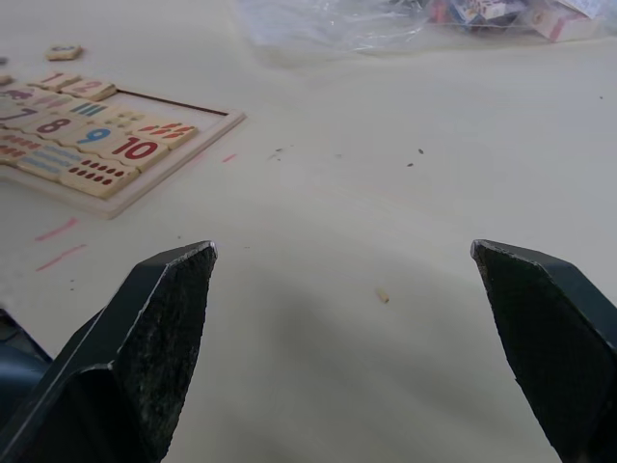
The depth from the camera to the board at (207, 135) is 25 cm.
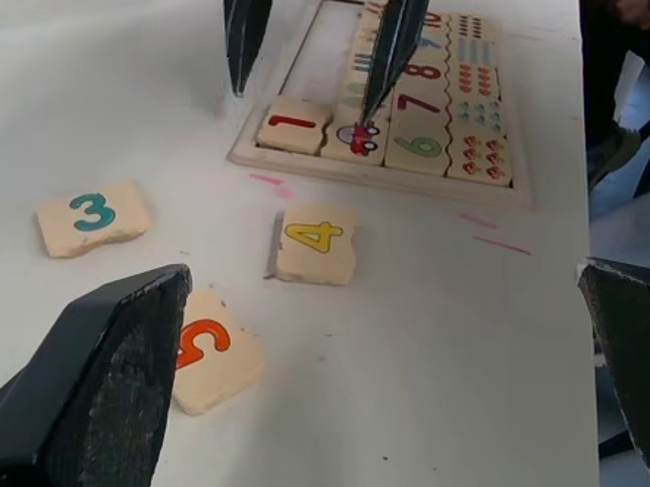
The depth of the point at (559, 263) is 22 cm.
